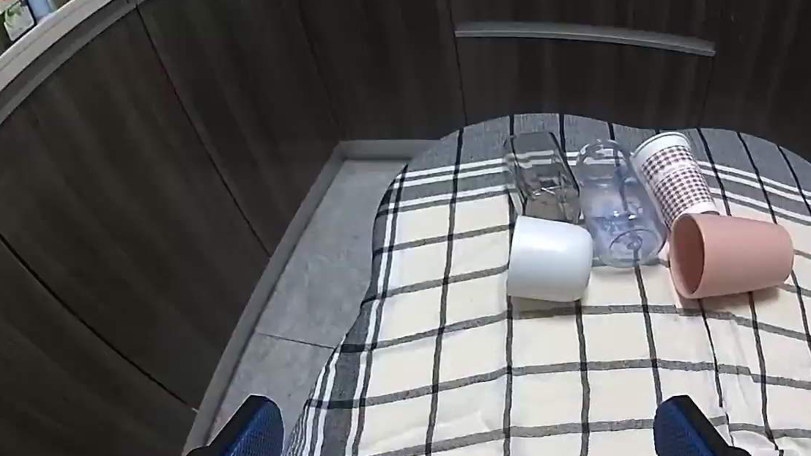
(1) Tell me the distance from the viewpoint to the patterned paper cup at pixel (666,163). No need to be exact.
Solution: 396 mm
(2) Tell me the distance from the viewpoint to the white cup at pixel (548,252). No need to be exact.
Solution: 343 mm
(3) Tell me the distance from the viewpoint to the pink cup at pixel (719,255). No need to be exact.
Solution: 321 mm
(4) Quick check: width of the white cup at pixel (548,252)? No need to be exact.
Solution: 64 mm
